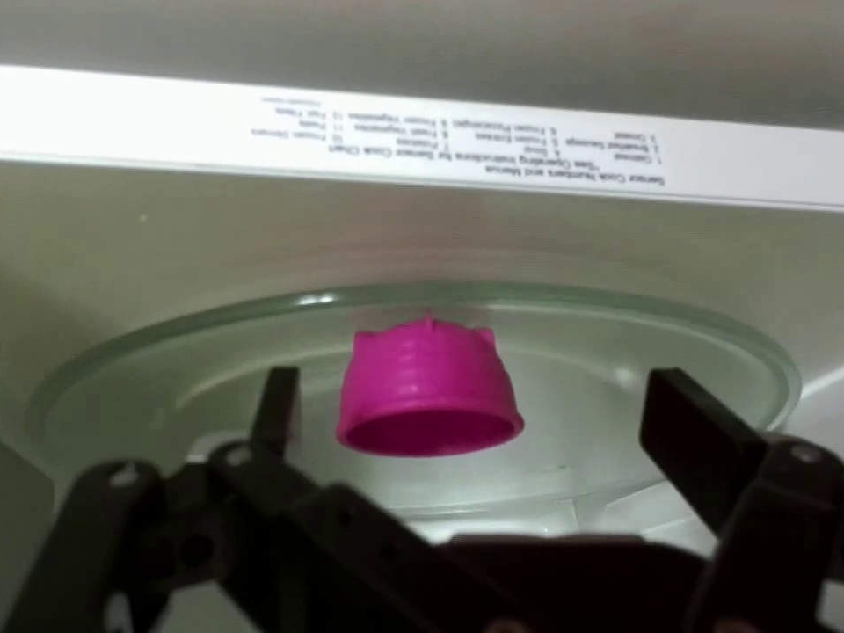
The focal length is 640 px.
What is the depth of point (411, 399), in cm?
18.6
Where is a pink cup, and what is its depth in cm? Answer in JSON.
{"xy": [429, 407], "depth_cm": 18.4}
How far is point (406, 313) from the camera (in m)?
0.20
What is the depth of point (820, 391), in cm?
31.7
